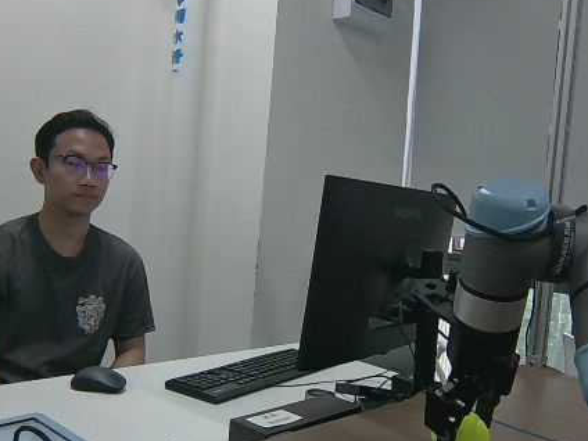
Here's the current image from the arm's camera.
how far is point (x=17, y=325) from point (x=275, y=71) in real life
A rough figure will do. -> Roughly 1255 millimeters
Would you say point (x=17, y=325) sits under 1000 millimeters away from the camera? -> Nope
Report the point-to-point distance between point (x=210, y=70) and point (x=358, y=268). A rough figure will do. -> Roughly 1626 millimeters
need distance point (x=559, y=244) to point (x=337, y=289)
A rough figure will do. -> Roughly 481 millimeters
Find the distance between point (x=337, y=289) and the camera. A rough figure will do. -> Roughly 1037 millimeters
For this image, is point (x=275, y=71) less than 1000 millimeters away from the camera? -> Nope
